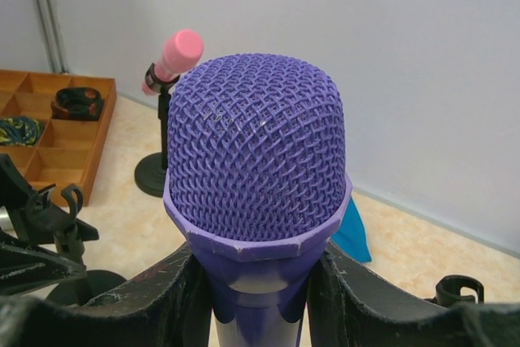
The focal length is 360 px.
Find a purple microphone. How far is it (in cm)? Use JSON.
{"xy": [255, 197], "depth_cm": 8.1}
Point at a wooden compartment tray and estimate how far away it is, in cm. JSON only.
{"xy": [13, 92], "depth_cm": 69.0}
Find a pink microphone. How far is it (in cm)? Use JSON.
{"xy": [183, 49], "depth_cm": 42.2}
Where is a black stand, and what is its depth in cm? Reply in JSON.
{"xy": [151, 168], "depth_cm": 64.5}
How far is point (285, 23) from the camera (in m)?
0.631
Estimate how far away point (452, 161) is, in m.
0.653
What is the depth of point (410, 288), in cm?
57.4
